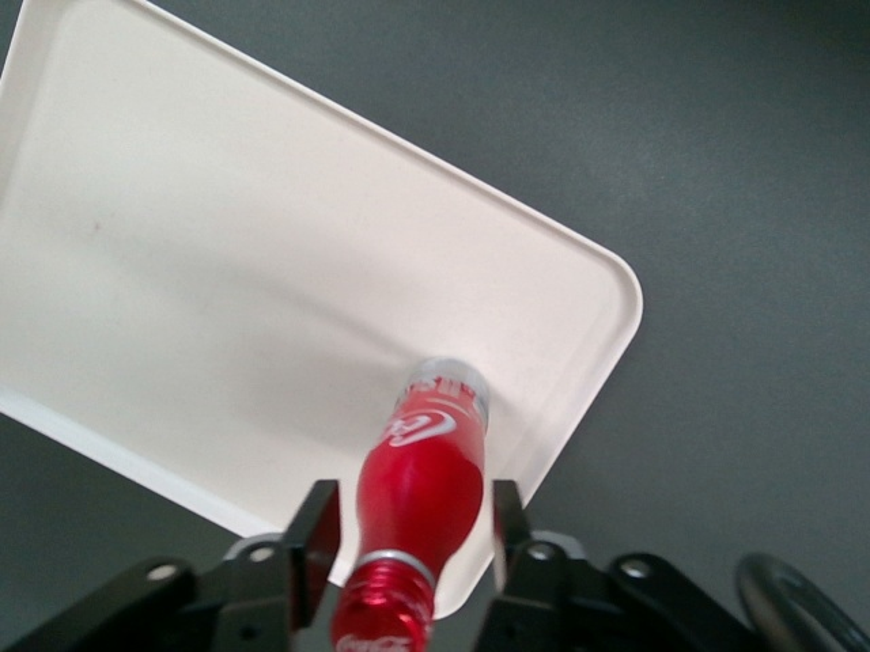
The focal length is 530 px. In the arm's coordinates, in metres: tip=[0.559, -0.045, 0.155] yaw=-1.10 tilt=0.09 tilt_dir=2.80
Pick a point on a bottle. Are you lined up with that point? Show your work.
Bottle: at (423, 462)
Where the gripper would land: (408, 506)
Error right in the image: about 0.004 m
Error up in the image: about 0.007 m
Image right, in the arm's axes = (cos(yaw), sin(yaw)) = (cos(-1.10), sin(-1.10)) = (0.454, -0.891)
Image up, in the arm's axes = (-sin(yaw), cos(yaw)) = (0.891, 0.454)
Move = error right * image right + error up * image up = 0.004 * (0.454, -0.891) + 0.007 * (0.891, 0.454) = (0.008, 0.000) m
Goal = tip + move = (0.559, -0.045) + (0.008, 0.000) = (0.567, -0.045) m
Length of the move = sqrt(0.008^2 + 0.000^2) = 0.008 m
Lined up (within 0.02 m)? 0.008 < 0.02, so yes
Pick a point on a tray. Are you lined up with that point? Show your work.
Tray: at (205, 272)
Where the gripper would land: (408, 506)
Error right in the image: about -0.134 m
Error up in the image: about 0.059 m
Image right, in the arm's axes = (cos(yaw), sin(yaw)) = (cos(-1.10), sin(-1.10)) = (0.454, -0.891)
Image up, in the arm's axes = (-sin(yaw), cos(yaw)) = (0.891, 0.454)
Move = error right * image right + error up * image up = -0.134 * (0.454, -0.891) + 0.059 * (0.891, 0.454) = (-0.008, 0.146) m
Goal = tip + move = (0.559, -0.045) + (-0.008, 0.146) = (0.551, 0.101) m
Length of the move = sqrt((-0.008)^2 + 0.146^2) = 0.146 m
Lined up (within 0.02 m)? 0.146 >= 0.02, so no
